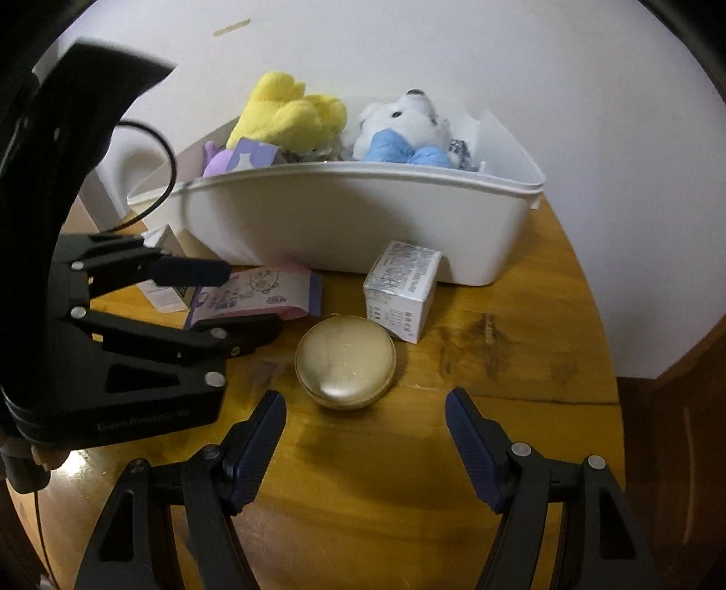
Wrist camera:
- Length of the straight line joining pixel (593, 199) and pixel (414, 322), in inches? Number only.
= 15.9
- Pixel (593, 199) vs pixel (414, 322), which is nearer the lens?
= pixel (414, 322)
- What's the straight distance from pixel (429, 218) over to pixel (324, 470), in inches? Number only.
= 5.5
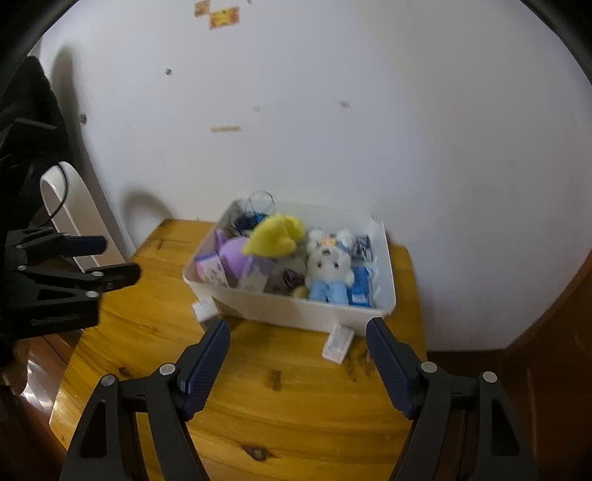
- Length of the straight line joining pixel (205, 231) and pixel (416, 372), in inches? Number only.
= 21.0
- Pixel (366, 403) vs pixel (157, 147), which is nearer the lens?
= pixel (366, 403)
- What's the straight distance from pixel (394, 180) over to pixel (366, 403), in inches? Number only.
= 14.8
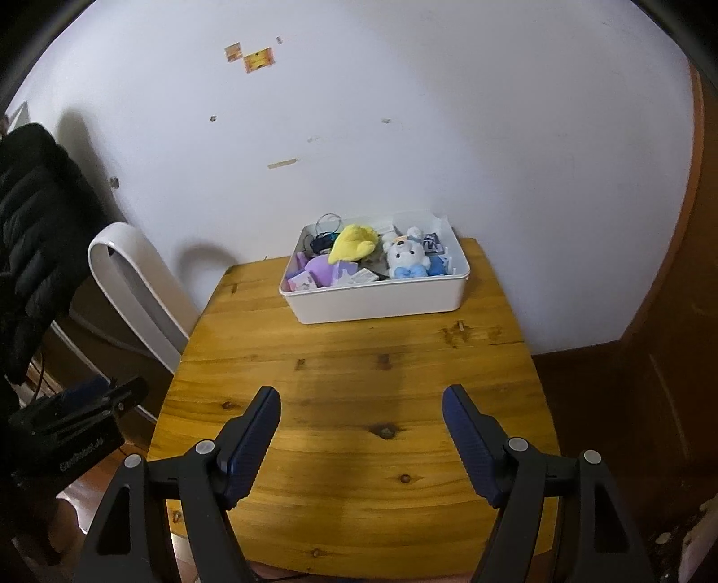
- Length of the straight line joining pixel (181, 305) and pixel (527, 192), in inches? Number only.
= 33.4
- Pixel (510, 284) vs pixel (203, 119), which is nearer the lens?
= pixel (203, 119)
- What's the straight distance from pixel (465, 355) over to pixel (304, 384), in inches? Number only.
= 10.1
